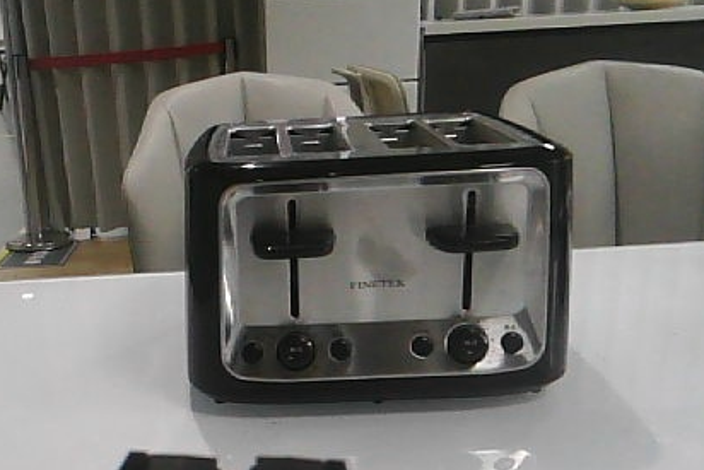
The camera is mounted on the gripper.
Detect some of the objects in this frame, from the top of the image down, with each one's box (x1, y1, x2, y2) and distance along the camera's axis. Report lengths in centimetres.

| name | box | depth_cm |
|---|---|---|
| beige upholstered chair | [123, 72, 361, 272] | 139.3 |
| black and silver toaster | [186, 113, 571, 402] | 55.0 |

